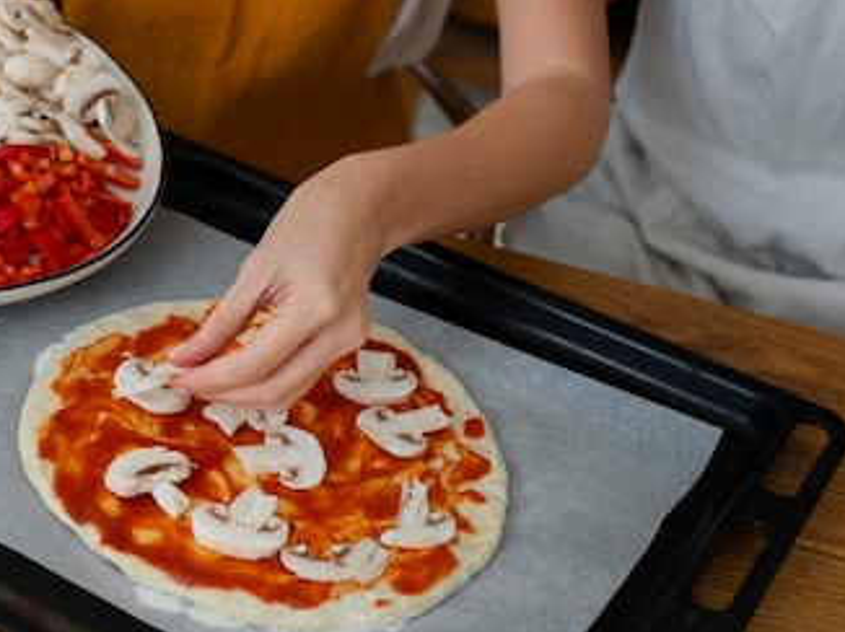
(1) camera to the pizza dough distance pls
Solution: I'd say 4.0 ft.
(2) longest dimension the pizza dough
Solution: Roughly 0.8 ft.
